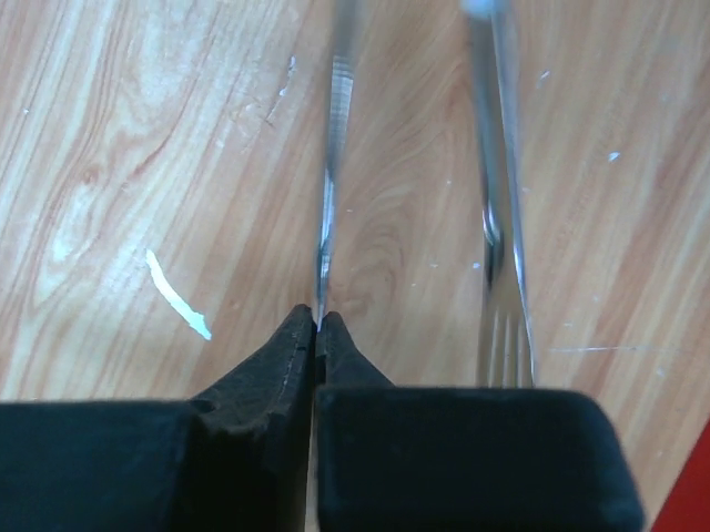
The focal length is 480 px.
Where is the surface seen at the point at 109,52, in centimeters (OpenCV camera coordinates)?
(-7.2, -6.3, 13.5)

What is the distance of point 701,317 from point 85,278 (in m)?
0.23

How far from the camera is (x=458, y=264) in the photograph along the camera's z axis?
0.555 feet

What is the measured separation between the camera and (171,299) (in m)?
0.15

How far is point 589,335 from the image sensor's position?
0.609 feet

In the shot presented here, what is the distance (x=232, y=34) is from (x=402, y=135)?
62 millimetres

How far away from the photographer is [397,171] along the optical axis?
0.16m

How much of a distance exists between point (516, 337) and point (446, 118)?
0.278 ft

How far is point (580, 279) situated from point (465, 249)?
0.05 m

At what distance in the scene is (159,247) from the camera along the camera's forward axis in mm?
146

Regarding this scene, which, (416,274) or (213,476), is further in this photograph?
(416,274)

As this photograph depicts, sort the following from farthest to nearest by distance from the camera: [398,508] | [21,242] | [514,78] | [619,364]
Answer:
[619,364] → [514,78] → [21,242] → [398,508]

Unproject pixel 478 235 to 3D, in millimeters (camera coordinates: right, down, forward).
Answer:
(43, -11, 170)

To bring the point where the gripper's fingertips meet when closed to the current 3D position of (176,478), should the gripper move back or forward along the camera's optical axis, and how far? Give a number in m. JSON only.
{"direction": "back", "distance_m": 0.113}

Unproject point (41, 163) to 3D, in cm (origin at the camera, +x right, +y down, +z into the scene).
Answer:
(-9.3, -3.0, 13.5)

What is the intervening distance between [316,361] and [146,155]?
0.09 meters

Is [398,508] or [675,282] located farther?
[675,282]

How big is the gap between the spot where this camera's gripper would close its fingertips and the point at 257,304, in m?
0.02

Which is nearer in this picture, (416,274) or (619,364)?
(416,274)

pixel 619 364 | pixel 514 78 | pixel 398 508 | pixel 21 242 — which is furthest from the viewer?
pixel 619 364

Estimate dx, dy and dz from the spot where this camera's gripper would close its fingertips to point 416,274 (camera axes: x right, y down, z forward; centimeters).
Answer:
(3.3, -1.4, 1.7)

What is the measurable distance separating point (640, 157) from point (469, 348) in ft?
0.31

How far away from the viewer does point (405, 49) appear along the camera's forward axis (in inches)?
6.08

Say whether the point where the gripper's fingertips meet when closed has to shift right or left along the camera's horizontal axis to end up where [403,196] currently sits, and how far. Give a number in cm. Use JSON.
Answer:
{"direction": "right", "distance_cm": 2.8}

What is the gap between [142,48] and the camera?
137 mm

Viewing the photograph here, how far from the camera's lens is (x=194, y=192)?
5.76 inches

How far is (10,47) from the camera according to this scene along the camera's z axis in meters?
0.13
